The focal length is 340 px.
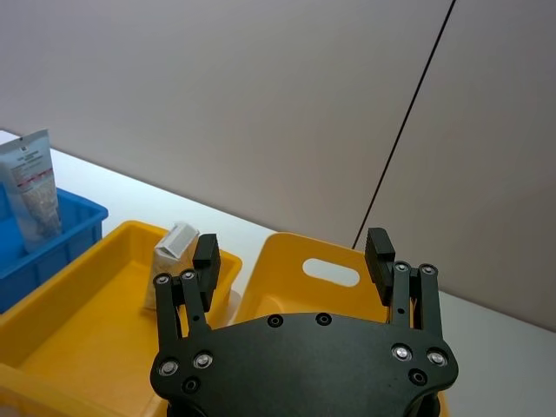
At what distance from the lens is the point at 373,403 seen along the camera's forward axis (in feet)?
0.31

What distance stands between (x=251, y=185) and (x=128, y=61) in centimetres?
31.8

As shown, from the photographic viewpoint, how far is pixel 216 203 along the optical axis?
702mm

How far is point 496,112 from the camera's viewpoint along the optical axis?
492 mm

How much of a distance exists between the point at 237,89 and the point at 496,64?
1.274 ft

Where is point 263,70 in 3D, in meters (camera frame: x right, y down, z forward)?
(-0.024, -0.225, 0.557)

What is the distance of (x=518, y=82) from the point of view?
46.9 cm

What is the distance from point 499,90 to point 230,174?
17.95 inches

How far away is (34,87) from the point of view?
2.296 ft

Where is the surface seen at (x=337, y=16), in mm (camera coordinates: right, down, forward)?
(86, -279, 494)

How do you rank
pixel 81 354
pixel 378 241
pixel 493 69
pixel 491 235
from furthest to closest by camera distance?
pixel 491 235
pixel 493 69
pixel 81 354
pixel 378 241

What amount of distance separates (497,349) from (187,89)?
0.68 meters

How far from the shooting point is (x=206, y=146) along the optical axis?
0.65 m

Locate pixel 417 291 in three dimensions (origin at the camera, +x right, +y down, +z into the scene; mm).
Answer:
(61, 36, 149)

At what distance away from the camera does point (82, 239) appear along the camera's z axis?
471 millimetres

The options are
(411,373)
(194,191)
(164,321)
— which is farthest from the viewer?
(194,191)

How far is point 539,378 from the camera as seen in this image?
506 mm

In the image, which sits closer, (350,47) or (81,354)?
(81,354)

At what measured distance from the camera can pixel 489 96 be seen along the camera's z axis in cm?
48.6

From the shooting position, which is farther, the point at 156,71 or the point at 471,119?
the point at 156,71

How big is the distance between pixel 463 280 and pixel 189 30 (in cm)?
65.0

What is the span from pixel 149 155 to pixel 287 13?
379 mm

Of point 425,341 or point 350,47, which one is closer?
point 425,341
